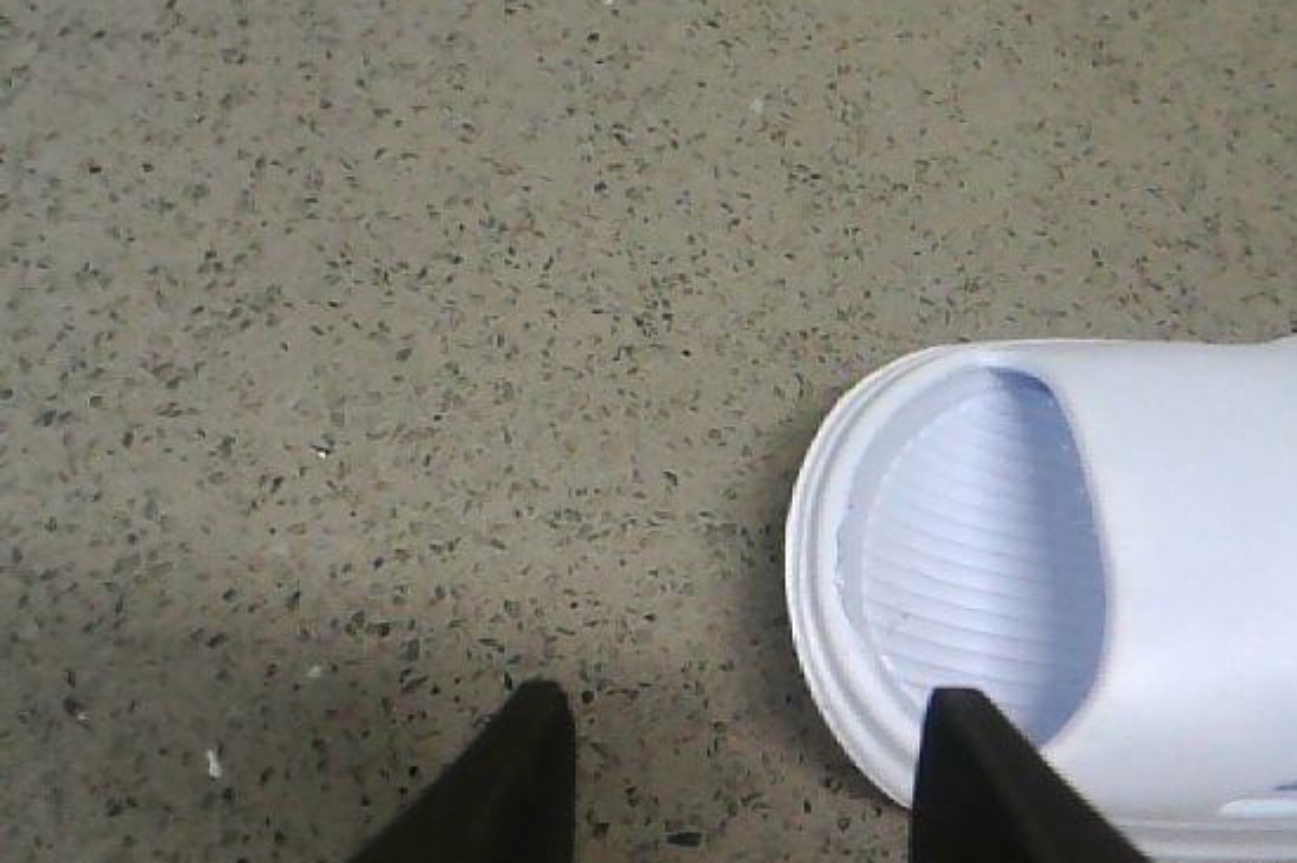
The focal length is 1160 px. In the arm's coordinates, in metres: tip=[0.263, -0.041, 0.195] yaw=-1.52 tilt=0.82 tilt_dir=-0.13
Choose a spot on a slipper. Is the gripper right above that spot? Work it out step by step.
Slipper: pixel (1213, 564)
Spot straight below the gripper: (635, 857)
Error right in the image: about 0.084 m
Error up in the image: about 0.043 m
Image right, in the arm's axes = (cos(yaw), sin(yaw)) = (cos(-1.52), sin(-1.52)) = (0.051, -0.999)
Image up, in the arm's axes = (-sin(yaw), cos(yaw)) = (0.999, 0.051)
Move = error right * image right + error up * image up = 0.084 * (0.051, -0.999) + 0.043 * (0.999, 0.051) = (0.047, -0.082) m
Goal = tip + move = (0.263, -0.041) + (0.047, -0.082) = (0.310, -0.123) m
Distance to move = sqrt(0.047^2 + (-0.082)^2) = 0.095 m
Lined up (within 0.02 m)? 0.095 >= 0.02, so no
